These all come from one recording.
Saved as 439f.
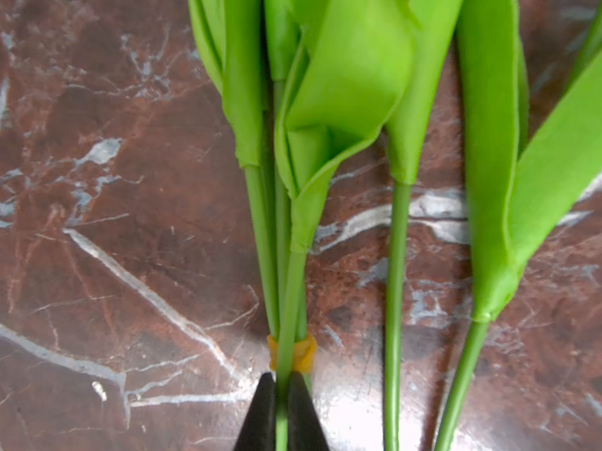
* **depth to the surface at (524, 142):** 9 centimeters
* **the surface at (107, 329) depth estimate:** 11 centimeters
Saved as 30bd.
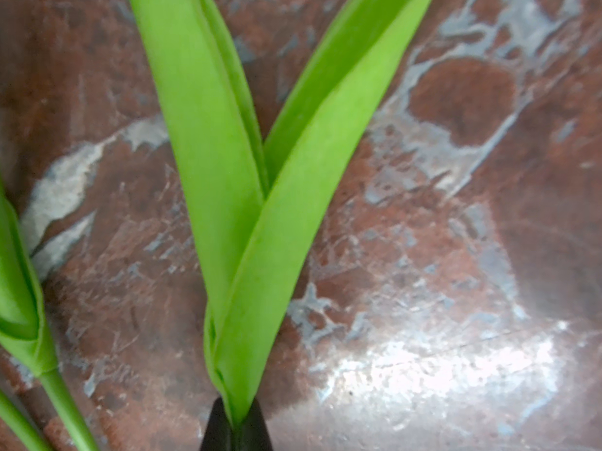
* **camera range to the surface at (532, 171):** 8 centimeters
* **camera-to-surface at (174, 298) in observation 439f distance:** 11 centimeters
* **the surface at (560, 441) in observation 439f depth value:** 11 centimeters
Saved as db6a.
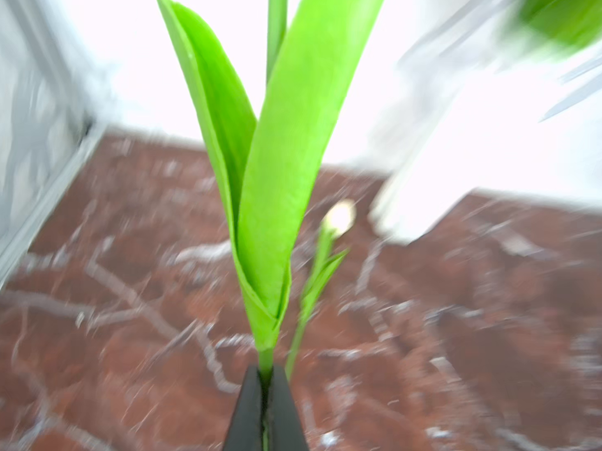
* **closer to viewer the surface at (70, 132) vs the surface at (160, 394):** the surface at (160, 394)
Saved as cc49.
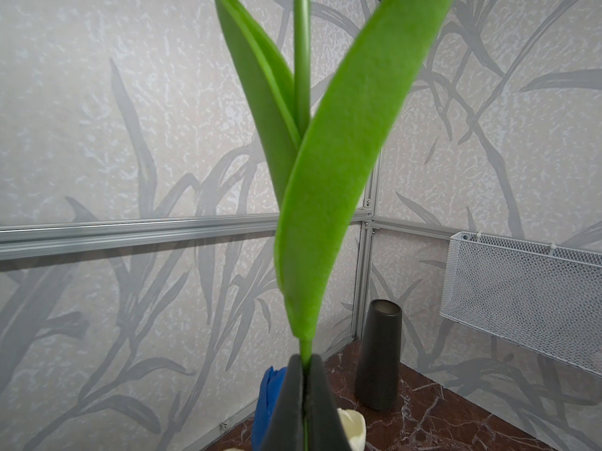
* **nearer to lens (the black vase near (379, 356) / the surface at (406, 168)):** the black vase near (379, 356)
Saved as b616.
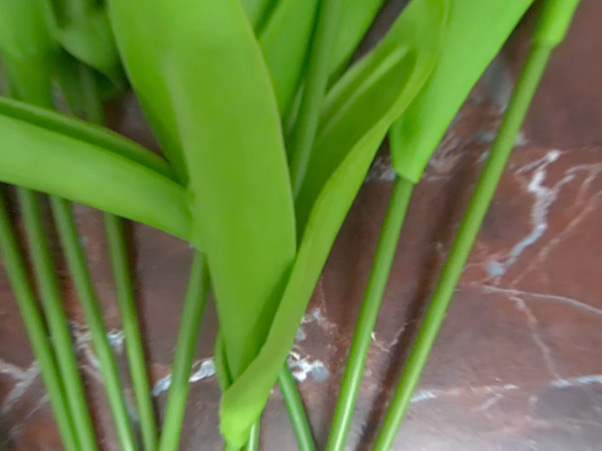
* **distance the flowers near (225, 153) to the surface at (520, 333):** 10 centimeters
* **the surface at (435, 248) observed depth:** 13 centimeters
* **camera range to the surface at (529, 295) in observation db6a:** 43 centimeters
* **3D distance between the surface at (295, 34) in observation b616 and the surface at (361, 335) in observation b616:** 8 centimeters
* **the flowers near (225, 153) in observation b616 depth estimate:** 8 centimeters
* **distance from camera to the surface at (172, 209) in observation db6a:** 37 centimeters
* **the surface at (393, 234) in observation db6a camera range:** 41 centimeters
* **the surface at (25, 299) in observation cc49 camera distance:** 31 centimeters
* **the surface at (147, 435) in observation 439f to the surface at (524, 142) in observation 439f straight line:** 16 centimeters
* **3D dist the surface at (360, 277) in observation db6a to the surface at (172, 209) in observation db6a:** 27 centimeters
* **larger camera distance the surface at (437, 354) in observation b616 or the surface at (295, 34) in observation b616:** the surface at (437, 354) in observation b616
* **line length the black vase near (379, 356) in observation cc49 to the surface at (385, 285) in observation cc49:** 29 centimeters
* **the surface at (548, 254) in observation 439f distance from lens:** 10 centimeters
